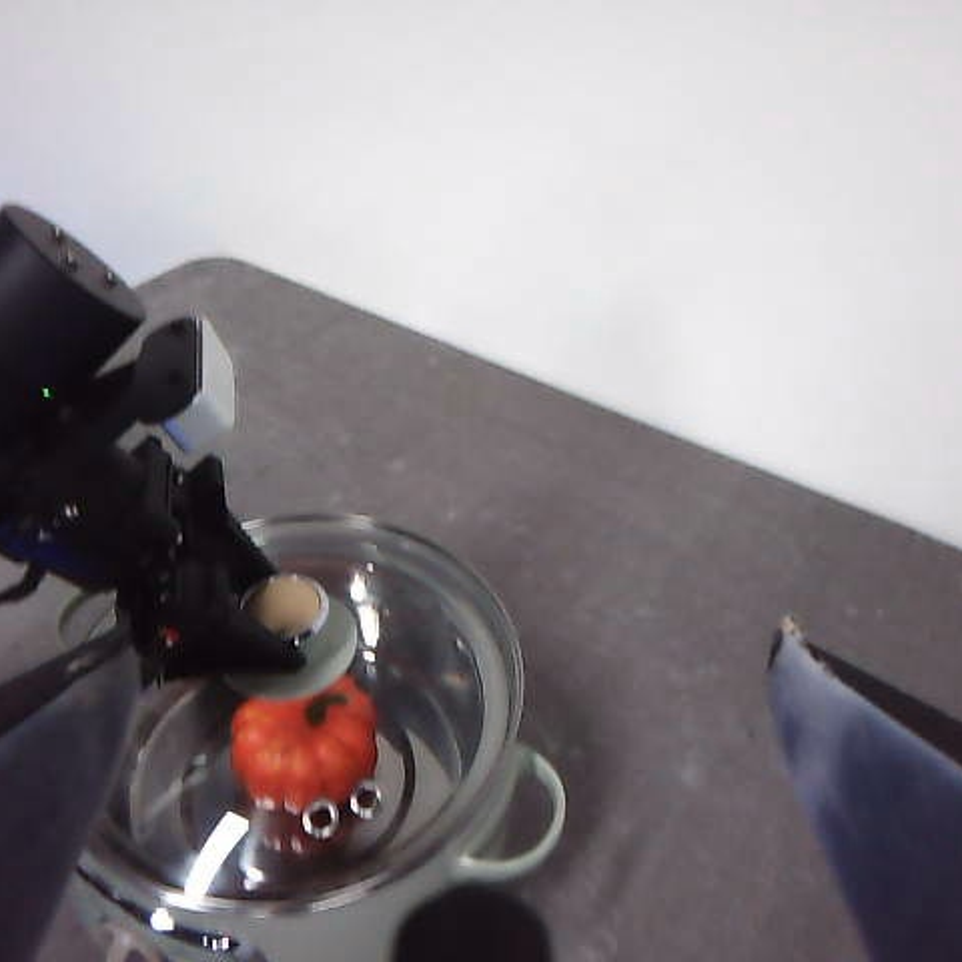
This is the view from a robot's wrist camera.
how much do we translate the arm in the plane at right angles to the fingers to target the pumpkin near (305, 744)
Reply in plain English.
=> Needs 81 mm to the left and 240 mm down to point at the pumpkin near (305, 744).
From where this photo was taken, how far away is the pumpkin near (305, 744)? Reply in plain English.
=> Around 490 mm.
